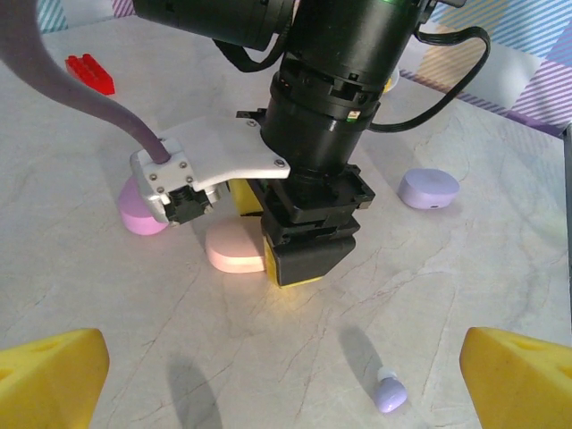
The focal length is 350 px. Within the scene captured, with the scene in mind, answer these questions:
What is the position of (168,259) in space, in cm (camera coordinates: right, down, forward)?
(-8.5, 3.3, 26.5)

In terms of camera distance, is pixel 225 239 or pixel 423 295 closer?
pixel 225 239

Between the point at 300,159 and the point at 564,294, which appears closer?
the point at 300,159

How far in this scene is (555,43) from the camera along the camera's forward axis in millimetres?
534

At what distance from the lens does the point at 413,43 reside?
0.63 metres

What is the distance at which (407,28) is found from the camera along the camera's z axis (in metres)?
0.16

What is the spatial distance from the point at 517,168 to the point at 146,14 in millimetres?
469

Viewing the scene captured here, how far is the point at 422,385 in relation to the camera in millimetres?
228

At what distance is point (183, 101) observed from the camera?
42.8 cm

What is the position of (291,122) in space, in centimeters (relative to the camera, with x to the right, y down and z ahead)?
(0.6, -4.9, 18.4)

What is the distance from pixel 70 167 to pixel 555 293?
0.45 meters

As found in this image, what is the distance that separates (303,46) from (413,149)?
1.024ft

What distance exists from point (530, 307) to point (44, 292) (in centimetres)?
37.0

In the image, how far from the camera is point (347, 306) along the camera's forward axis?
0.26 meters

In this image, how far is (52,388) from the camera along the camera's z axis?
7.3 centimetres

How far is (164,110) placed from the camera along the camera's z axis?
1.334 ft

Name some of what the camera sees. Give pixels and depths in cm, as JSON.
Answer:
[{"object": "pink-purple case", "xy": [138, 212], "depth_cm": 26.0}, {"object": "purple earbud", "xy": [391, 391], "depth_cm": 21.0}, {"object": "lilac case", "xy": [429, 189], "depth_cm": 34.0}]

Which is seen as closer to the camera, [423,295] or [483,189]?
[423,295]
